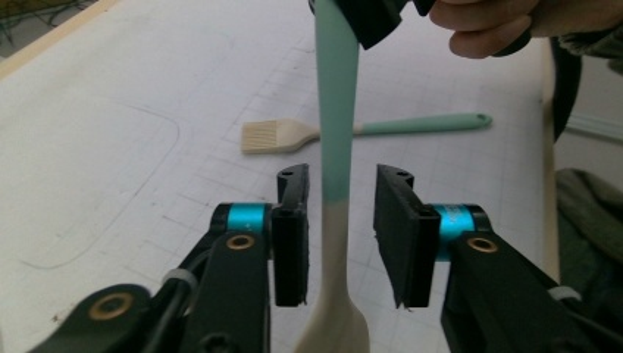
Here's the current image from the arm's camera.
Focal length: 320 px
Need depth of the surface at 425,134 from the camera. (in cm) about 25.7 centimetres
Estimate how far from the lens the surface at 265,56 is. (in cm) about 32.8 centimetres
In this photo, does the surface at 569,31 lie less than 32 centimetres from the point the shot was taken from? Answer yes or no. yes
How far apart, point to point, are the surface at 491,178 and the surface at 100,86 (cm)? about 36.1 centimetres
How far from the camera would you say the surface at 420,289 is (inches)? about 2.8 inches
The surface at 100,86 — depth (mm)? about 313 millimetres
